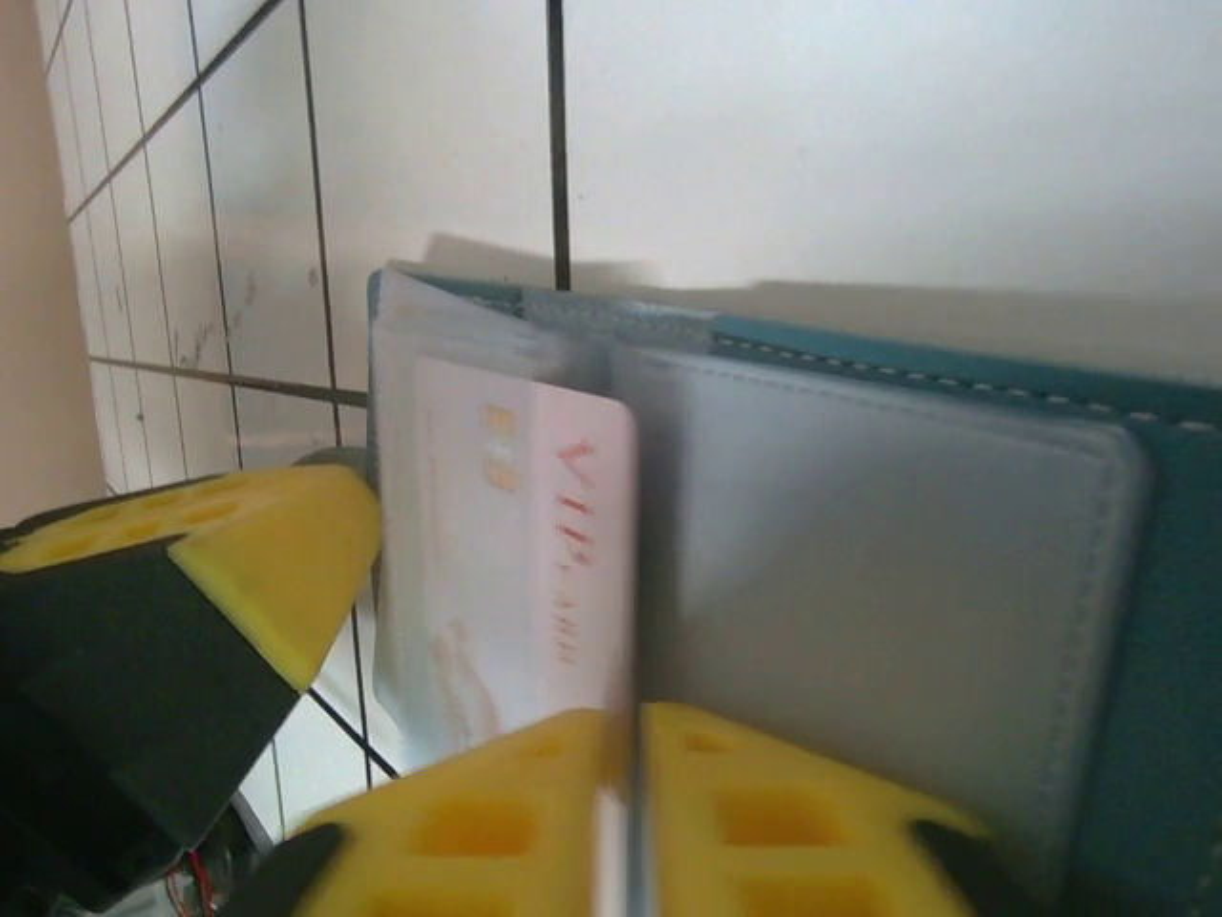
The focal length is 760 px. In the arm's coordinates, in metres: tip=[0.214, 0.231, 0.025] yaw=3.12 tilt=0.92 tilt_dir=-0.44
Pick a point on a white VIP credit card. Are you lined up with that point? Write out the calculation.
White VIP credit card: pixel (518, 554)
Where the gripper would land if lowered straight down: (715, 706)
Offset right in the image ≈ -0.019 m
Offset up in the image ≈ 0.022 m
Image right, in the arm's axes = (cos(yaw), sin(yaw)) = (cos(3.12), sin(3.12)) = (-1.000, 0.022)
Image up, in the arm's axes = (-sin(yaw), cos(yaw)) = (-0.022, -1.000)
Move = offset right × image right + offset up × image up = -0.019 × (-1.000, 0.022) + 0.022 × (-0.022, -1.000) = (0.019, -0.022) m
New position = tip + move = (0.214, 0.231) + (0.019, -0.022) = (0.233, 0.209) m
Distance to move = √(0.019² + (-0.022)²) = 0.029 m
Lined up (within 0.02 m)? 0.029 ≥ 0.02, so no
